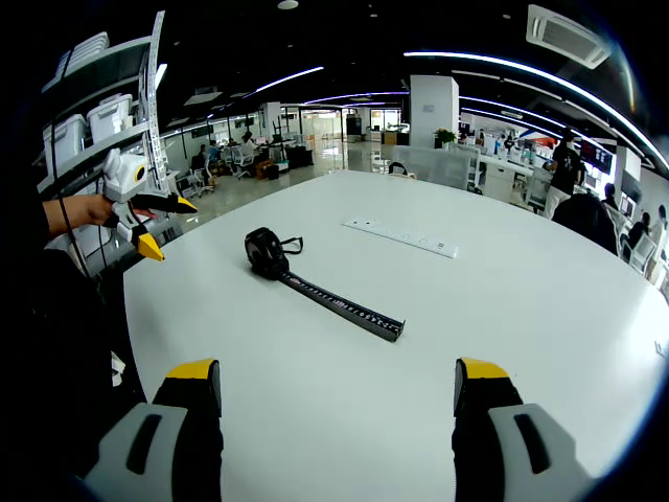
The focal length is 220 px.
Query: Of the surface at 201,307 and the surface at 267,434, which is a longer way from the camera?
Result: the surface at 201,307
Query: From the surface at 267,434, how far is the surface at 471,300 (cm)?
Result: 36.3 cm
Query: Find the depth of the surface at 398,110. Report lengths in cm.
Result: 490.8 cm
